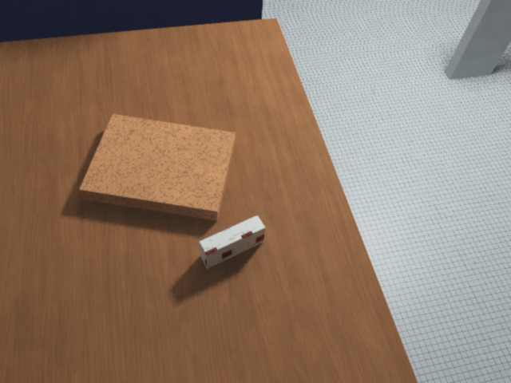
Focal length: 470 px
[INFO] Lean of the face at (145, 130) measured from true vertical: 90°
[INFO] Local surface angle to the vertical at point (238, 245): 1°
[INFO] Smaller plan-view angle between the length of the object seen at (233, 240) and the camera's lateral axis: 29°
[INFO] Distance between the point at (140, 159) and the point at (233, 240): 20.8 cm
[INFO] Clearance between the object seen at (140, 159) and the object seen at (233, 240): 4.0 cm
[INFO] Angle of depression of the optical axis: 56°
